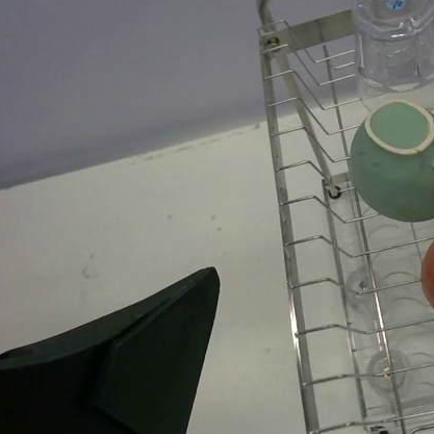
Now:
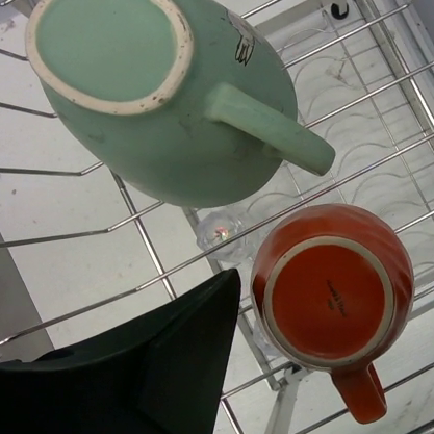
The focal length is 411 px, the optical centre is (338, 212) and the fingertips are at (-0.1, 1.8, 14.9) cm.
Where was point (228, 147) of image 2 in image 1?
out of view
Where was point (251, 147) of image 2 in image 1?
out of view
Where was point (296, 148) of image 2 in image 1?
out of view
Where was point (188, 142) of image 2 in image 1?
[419, 175]
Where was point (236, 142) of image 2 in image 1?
out of view
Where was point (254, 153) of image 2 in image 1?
out of view
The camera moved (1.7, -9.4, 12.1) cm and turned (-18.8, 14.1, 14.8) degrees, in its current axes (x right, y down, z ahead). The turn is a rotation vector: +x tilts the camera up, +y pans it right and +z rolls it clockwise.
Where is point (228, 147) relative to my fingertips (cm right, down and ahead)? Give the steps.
Match in image 1: out of view, so can't triangulate
Depth ≈ 14.0 cm
Right of the camera = (x - centre x) * depth / focal length = (228 - 338) * 14.0 / 411 = -3.7 cm
Down from the camera = (y - centre y) * depth / focal length = (147 - 212) * 14.0 / 411 = -2.2 cm
From the fingertips = (right, down, depth) - fingertips = (-3.7, -2.2, 14.0) - (-0.1, 1.8, 14.9) = (-3.6, -4.0, -0.9) cm
Between the fingers? no
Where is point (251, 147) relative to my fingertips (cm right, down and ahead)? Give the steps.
Match in image 1: out of view, so can't triangulate
Depth ≈ 14.7 cm
Right of the camera = (x - centre x) * depth / focal length = (251 - 338) * 14.7 / 411 = -3.1 cm
Down from the camera = (y - centre y) * depth / focal length = (147 - 212) * 14.7 / 411 = -2.3 cm
From the fingertips = (right, down, depth) - fingertips = (-3.1, -2.3, 14.7) - (-0.1, 1.8, 14.9) = (-3.0, -4.1, -0.2) cm
Between the fingers? no
